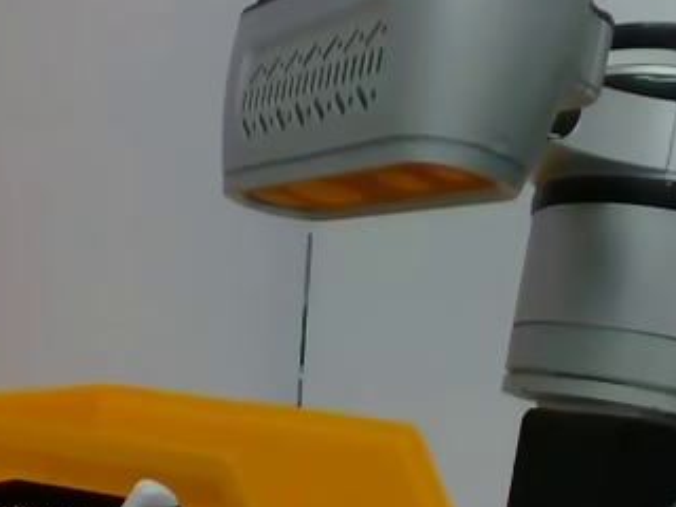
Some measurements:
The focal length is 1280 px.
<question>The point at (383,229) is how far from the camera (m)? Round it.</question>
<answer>0.91</answer>
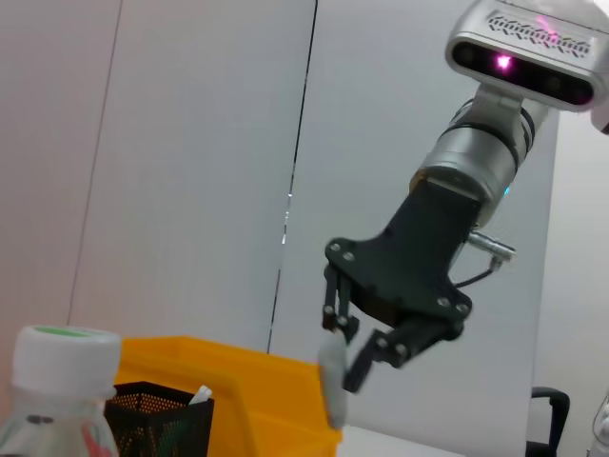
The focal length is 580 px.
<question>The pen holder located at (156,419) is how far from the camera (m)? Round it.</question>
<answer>0.37</answer>
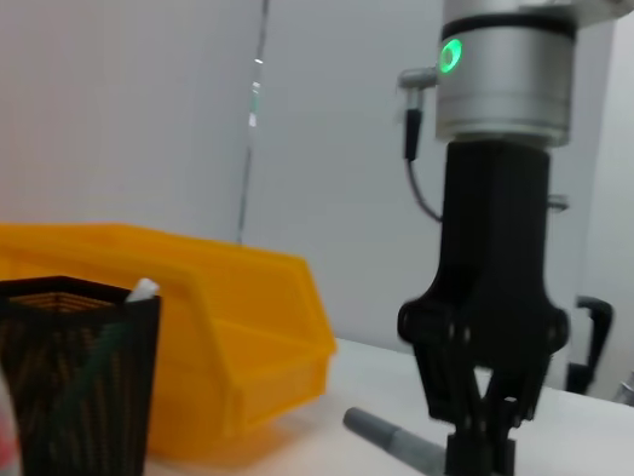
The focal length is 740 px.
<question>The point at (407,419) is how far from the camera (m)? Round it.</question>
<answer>0.60</answer>
